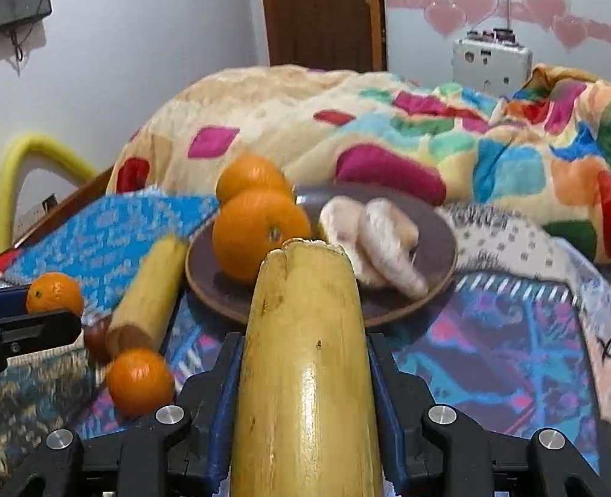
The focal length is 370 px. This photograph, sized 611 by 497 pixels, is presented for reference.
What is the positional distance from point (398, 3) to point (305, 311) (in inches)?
82.89

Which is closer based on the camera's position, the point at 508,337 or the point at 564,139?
the point at 508,337

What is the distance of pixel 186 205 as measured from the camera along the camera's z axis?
0.39 metres

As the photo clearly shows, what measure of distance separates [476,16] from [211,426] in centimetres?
213.5

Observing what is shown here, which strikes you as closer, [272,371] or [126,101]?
[272,371]

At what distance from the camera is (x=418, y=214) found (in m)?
0.29

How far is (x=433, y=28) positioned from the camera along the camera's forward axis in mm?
1666

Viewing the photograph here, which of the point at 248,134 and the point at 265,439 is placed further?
the point at 248,134

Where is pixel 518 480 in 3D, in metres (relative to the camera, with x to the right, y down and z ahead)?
(0.047, 0.051, 0.060)

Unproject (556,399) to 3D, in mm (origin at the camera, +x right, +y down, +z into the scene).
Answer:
(134, 79, 154)

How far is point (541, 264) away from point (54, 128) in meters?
1.53

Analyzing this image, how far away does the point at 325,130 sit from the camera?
0.62 m

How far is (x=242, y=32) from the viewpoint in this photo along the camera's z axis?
7.780 ft

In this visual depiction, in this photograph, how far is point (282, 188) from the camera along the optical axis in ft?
0.90

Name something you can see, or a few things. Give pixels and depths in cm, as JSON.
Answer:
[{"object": "stiff cane", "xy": [307, 416], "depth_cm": 7.9}]

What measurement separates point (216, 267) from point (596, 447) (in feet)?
0.87

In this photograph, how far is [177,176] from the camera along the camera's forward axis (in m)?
0.65

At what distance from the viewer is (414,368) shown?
190mm
